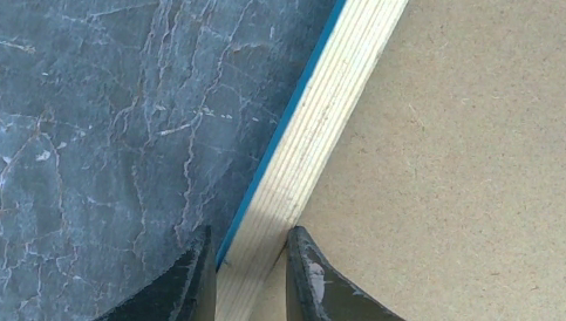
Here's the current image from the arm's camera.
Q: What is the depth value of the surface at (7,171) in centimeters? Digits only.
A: 15.2
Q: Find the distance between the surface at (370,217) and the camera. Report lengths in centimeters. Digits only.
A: 15.3
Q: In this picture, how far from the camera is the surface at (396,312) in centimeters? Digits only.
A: 16.0
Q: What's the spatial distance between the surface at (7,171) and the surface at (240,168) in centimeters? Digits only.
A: 7.2
